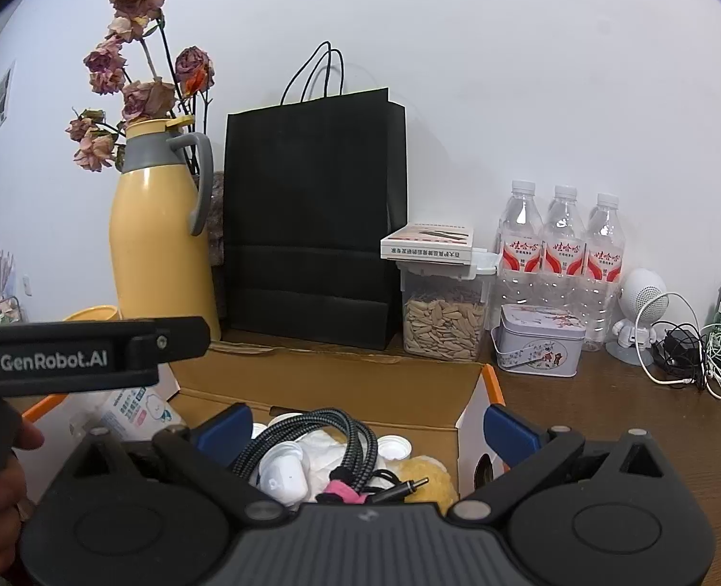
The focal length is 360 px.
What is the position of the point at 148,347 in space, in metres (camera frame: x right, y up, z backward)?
(-0.079, -0.019, -0.114)

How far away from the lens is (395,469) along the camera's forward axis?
177mm

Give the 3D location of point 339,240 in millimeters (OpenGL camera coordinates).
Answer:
(-27, 66, -444)

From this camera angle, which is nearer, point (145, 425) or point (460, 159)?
point (145, 425)

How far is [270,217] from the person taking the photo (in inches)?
18.65

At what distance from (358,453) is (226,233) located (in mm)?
429

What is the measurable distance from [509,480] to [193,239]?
432mm

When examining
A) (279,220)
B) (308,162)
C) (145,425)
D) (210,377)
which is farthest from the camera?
(279,220)

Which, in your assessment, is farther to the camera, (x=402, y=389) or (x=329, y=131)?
(x=329, y=131)

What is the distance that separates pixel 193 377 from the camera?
13.21 inches

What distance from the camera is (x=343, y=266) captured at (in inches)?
17.68

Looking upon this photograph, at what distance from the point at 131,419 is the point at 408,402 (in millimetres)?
219

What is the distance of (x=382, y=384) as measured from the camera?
0.29 m

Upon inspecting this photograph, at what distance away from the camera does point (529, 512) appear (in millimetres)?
49

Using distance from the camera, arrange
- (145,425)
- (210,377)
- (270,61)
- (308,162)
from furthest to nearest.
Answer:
(270,61)
(308,162)
(210,377)
(145,425)

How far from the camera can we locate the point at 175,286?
0.40 metres

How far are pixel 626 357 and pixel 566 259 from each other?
17.5 cm

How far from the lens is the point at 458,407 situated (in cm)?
28.6

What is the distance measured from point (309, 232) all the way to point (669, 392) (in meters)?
0.53

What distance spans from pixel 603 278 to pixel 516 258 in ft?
0.44

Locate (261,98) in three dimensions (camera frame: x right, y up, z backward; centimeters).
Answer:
(-17.3, 34.3, -53.6)

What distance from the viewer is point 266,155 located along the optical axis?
1.492 ft

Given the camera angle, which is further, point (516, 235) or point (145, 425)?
point (516, 235)
